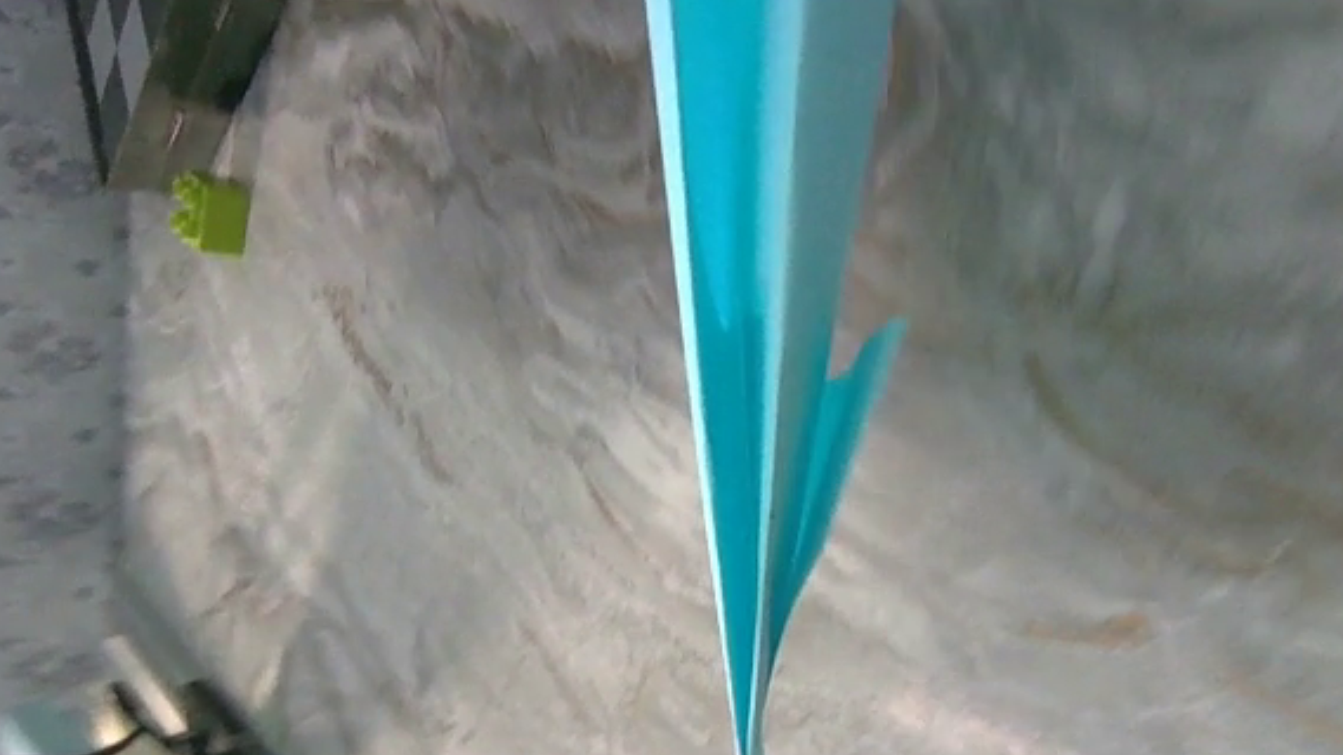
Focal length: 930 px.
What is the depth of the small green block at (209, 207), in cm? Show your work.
Actual size ≈ 3.4 cm
Opposite edges: (201, 250), (216, 178)
Size in the image = √((216 − 201)² + (250 − 178)²) = 74 px
Distance = focal length × actual size / size in the image = 930 × 3.4 / 74 = 42.7 cm
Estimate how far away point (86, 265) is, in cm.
59.3
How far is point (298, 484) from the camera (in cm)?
41.0
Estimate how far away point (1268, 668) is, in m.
0.14
